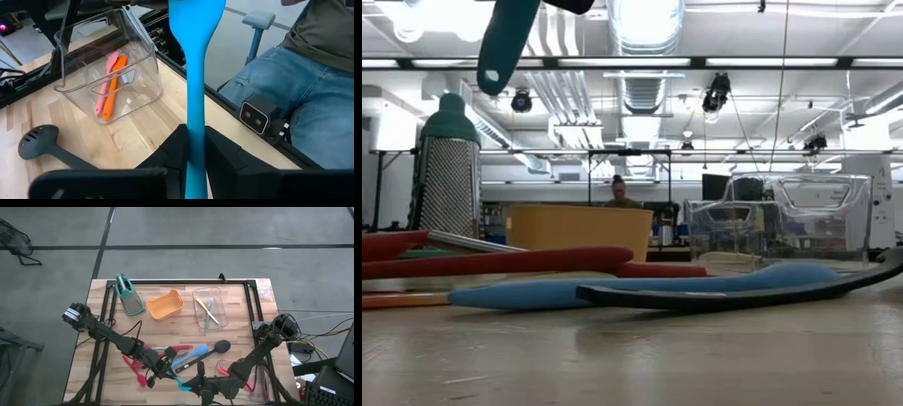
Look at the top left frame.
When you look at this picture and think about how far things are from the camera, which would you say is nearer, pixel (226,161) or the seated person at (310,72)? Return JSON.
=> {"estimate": "pixel (226,161)"}
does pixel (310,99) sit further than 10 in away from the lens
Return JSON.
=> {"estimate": true}
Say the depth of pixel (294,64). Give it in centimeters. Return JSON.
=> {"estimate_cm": 53.7}
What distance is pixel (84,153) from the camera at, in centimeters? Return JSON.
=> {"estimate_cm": 30.8}
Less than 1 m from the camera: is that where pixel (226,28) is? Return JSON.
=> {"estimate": false}
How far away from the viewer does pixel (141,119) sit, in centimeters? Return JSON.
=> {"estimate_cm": 33.6}
